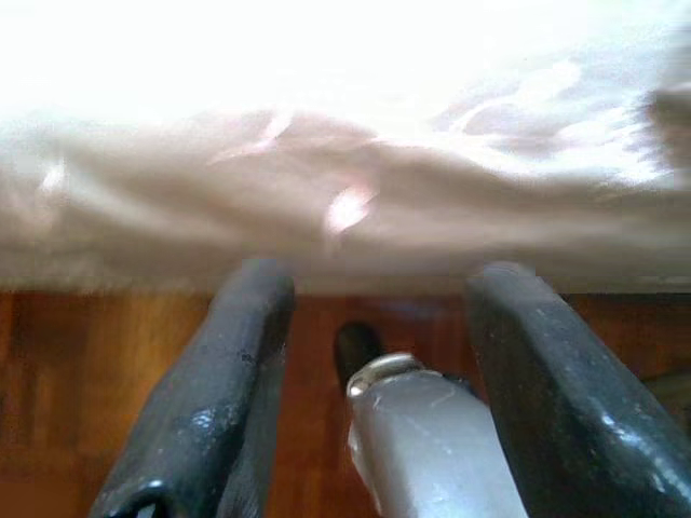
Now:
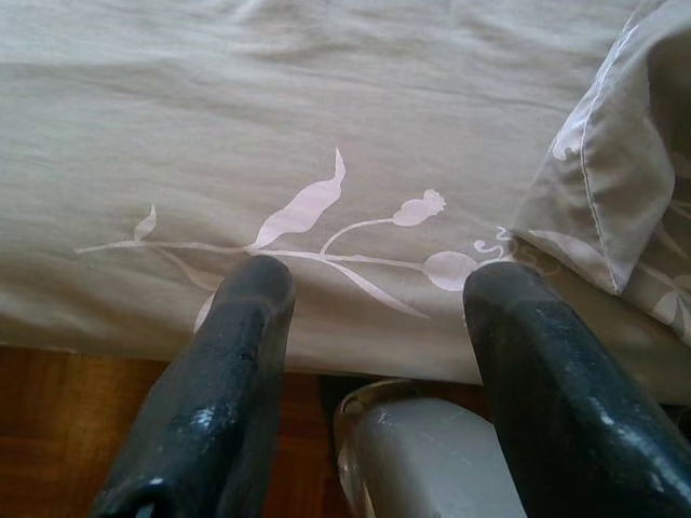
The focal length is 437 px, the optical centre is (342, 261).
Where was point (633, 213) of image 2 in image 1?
out of view
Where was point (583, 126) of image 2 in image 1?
out of view
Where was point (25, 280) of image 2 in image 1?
[142, 195]
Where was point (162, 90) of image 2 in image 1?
out of view
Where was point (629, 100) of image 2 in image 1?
out of view
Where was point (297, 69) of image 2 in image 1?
out of view
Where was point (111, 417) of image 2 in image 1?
hidden
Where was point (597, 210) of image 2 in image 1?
out of view
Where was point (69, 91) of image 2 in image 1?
out of view
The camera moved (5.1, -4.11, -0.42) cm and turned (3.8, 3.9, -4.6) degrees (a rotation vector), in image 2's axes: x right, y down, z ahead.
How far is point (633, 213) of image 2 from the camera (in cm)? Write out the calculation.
Match in image 1: out of view, so can't triangulate
Depth by eye: about 19.4 cm
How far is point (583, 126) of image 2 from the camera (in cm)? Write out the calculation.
Match in image 1: out of view, so can't triangulate
Depth by eye: about 20.0 cm
